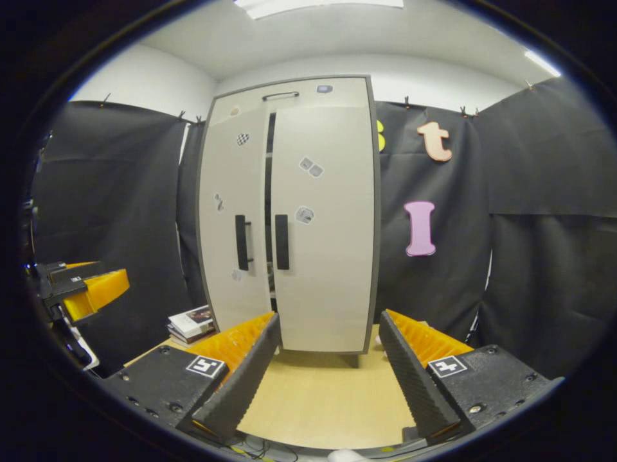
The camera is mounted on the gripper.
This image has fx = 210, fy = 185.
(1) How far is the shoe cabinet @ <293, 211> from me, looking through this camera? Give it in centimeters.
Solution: roughly 46.8 cm
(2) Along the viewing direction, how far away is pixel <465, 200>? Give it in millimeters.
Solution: roughly 857 mm
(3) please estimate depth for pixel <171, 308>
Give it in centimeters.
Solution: roughly 100.2 cm
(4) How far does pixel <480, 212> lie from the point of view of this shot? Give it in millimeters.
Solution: roughly 826 mm
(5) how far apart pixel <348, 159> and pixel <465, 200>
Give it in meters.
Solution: roughly 0.847 m
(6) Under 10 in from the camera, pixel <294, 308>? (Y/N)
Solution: N
